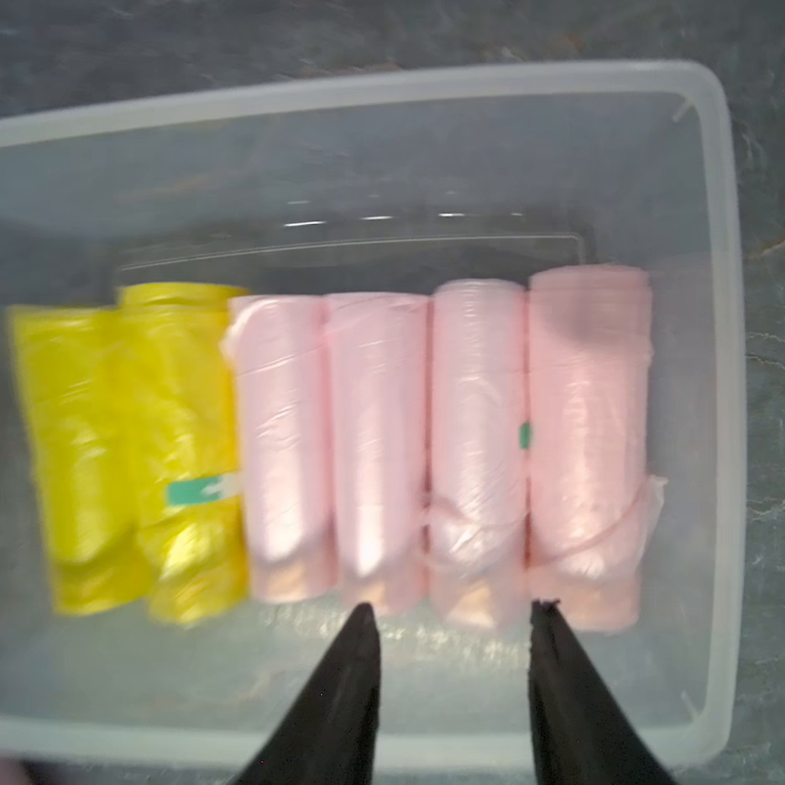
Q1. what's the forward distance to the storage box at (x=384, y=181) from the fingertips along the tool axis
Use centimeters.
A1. 17.1 cm

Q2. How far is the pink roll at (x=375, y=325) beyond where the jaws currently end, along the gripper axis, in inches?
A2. 3.9 in

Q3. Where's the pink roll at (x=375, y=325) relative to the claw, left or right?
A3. Left

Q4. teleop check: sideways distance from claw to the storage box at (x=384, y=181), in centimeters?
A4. Left by 3.3 cm

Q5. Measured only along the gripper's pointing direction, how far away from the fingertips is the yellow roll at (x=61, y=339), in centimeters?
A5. 10.7 cm

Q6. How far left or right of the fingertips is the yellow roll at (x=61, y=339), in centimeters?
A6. Left by 16.1 cm

